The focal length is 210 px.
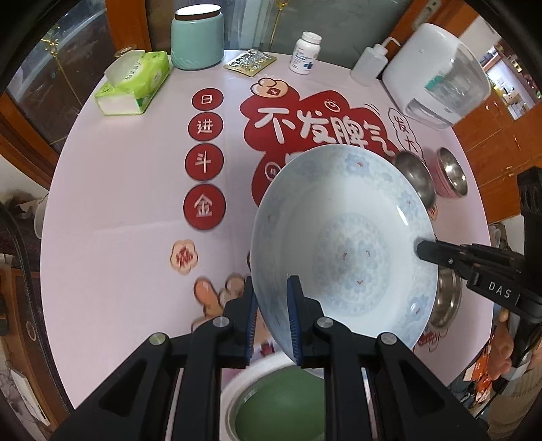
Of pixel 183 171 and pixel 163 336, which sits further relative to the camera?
pixel 183 171

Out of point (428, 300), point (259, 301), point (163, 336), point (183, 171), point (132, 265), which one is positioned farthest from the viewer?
point (183, 171)

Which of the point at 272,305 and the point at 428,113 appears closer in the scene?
the point at 272,305

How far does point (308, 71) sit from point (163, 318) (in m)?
0.52

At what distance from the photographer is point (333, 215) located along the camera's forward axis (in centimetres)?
15.1

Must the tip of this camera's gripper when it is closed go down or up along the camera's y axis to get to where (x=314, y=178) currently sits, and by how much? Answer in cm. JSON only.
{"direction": "up", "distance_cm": 7.2}

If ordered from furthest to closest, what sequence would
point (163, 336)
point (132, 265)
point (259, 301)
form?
point (132, 265) > point (259, 301) > point (163, 336)

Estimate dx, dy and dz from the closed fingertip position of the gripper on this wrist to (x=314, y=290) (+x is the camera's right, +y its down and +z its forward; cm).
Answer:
(3.1, 0.7, 0.7)

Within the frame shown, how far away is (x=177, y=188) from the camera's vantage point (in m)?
0.26

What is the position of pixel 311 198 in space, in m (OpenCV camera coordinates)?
(0.030, -0.022, 0.145)

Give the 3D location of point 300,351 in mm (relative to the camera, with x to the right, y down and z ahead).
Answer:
(11, 44, 66)

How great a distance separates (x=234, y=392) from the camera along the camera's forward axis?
0.631 ft

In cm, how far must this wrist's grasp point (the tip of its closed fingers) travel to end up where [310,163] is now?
8.6

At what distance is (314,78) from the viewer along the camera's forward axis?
0.37 m

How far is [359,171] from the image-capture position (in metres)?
0.16

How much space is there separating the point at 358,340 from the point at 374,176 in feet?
0.45

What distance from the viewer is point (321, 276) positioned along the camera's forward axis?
0.461ft

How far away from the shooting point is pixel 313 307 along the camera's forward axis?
8.7 cm

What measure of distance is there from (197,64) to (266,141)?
0.24 meters

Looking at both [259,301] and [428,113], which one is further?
[428,113]

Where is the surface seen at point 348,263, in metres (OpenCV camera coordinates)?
(0.059, 0.025, 0.148)

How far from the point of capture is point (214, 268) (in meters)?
0.24

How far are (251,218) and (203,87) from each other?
0.888ft

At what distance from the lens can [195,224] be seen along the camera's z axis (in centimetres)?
25.1

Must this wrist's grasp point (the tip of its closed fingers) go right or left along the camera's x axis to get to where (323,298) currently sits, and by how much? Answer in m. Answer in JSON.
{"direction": "right", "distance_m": 0.038}

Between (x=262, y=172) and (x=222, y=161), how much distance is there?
5.8 centimetres

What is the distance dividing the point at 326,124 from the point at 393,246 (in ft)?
0.88
